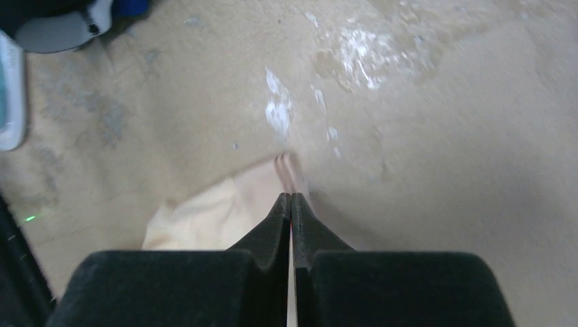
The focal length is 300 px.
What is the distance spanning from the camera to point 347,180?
0.150 meters

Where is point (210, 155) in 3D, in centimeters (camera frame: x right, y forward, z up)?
(-5.0, 17.6, 0.8)

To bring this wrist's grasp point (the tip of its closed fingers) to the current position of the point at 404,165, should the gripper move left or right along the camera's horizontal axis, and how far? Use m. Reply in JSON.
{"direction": "right", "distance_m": 0.054}

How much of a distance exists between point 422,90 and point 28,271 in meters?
0.338

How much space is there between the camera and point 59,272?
0.807ft

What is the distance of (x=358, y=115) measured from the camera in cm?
14.3

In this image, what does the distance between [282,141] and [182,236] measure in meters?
0.087

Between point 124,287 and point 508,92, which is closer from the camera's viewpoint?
point 124,287

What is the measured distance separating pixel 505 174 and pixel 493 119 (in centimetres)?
2.4

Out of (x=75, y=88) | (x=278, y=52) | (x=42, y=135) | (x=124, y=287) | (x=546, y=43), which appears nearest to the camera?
(x=124, y=287)

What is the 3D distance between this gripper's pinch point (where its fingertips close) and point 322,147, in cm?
3.1

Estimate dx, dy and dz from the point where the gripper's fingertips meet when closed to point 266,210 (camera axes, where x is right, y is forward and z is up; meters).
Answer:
(-0.014, 0.017, -0.009)

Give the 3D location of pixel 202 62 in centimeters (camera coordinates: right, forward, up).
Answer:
(-5.3, 16.8, 6.1)

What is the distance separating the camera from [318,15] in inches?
5.61

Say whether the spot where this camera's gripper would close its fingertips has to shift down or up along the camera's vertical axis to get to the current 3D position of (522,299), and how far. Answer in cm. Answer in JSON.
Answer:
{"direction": "down", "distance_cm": 4.4}

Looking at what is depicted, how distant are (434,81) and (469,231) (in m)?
0.070

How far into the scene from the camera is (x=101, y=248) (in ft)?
0.731

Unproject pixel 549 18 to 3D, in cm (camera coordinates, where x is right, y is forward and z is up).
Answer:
(9.9, 11.4, 5.8)

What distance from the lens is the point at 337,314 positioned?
3.1cm

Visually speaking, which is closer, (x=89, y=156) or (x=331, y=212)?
(x=331, y=212)

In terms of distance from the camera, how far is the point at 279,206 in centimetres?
12.0

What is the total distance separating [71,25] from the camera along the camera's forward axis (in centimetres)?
17.3

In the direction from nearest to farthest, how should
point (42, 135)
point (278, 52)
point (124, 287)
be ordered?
point (124, 287)
point (278, 52)
point (42, 135)

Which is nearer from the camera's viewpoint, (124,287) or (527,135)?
(124,287)

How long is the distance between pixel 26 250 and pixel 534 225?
1.195 ft

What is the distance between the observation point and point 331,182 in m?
0.153

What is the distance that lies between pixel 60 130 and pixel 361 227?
226 millimetres
